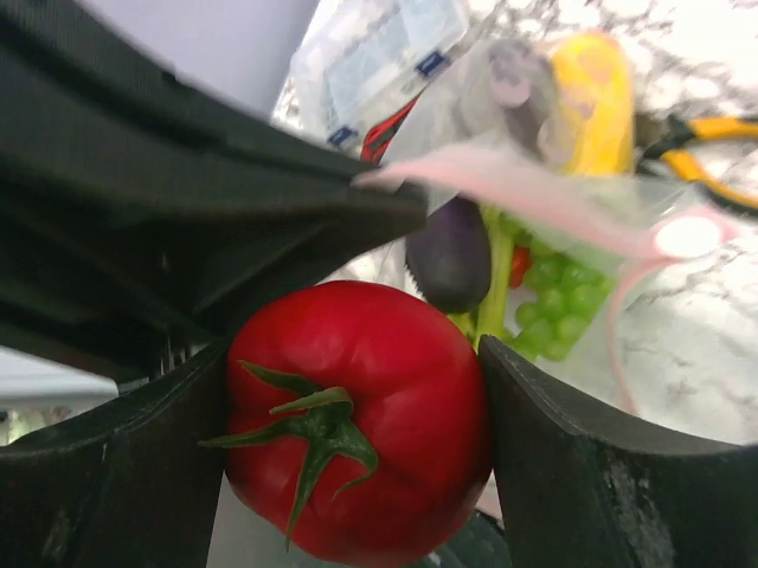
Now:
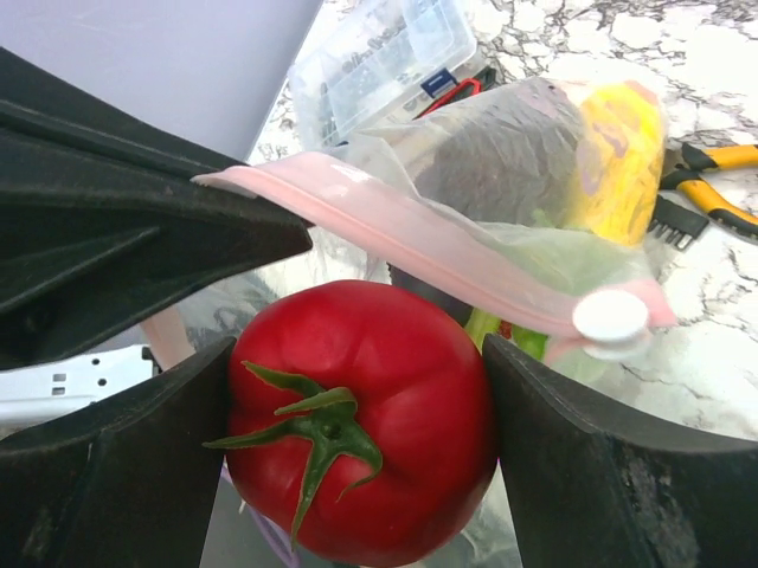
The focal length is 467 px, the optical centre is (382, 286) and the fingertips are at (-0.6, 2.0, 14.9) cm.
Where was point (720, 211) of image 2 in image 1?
[701, 181]
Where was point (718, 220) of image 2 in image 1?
[699, 190]
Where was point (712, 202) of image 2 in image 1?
[694, 172]
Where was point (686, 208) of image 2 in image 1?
[668, 178]
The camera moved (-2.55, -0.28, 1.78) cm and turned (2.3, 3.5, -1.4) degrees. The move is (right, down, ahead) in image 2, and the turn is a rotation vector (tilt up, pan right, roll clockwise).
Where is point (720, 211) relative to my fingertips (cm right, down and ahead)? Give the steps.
Match in image 1: (701, 181)
Lens distortion: small
Corrected for the turn = (701, 181) rotated by (-2.3, -3.5, 1.4) degrees = (661, 211)
Parallax in x = 661 - 720 = -59 px
Pixels from centre = 661 - 382 = 279 px
Depth = (focal length · move right - pixels from centre · move ahead) / parallax = (467 · (-2.55) - 279 · 1.78) / (-59) = (-1190.85 - 496.62) / (-59) = -1687.47 / (-59) = 28.6 cm
Right of the camera ≈ 21.1 cm
Down from the camera ≈ -4.7 cm
From the fingertips = (right, down, depth) - fingertips = (21.1, -4.7, 28.6) - (-0.6, 2.0, 14.9) = (21.7, -6.7, 13.7) cm
If I closed now, would that point be between the fingertips? no
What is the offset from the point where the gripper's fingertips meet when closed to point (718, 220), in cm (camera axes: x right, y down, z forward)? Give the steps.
Match in image 1: (699, 190)
Lens distortion: small
Corrected for the turn = (699, 190) rotated by (-2.3, -3.5, 1.4) degrees = (659, 220)
Parallax in x = 659 - 718 = -59 px
Pixels from centre = 659 - 382 = 277 px
Depth = (focal length · move right - pixels from centre · move ahead) / parallax = (467 · (-2.55) - 277 · 1.78) / (-59) = (-1190.85 - 493.06) / (-59) = -1683.91 / (-59) = 28.5 cm
Right of the camera ≈ 20.9 cm
Down from the camera ≈ -4.1 cm
From the fingertips = (right, down, depth) - fingertips = (20.9, -4.1, 28.5) - (-0.6, 2.0, 14.9) = (21.5, -6.1, 13.6) cm
If I closed now, would that point be between the fingertips? no
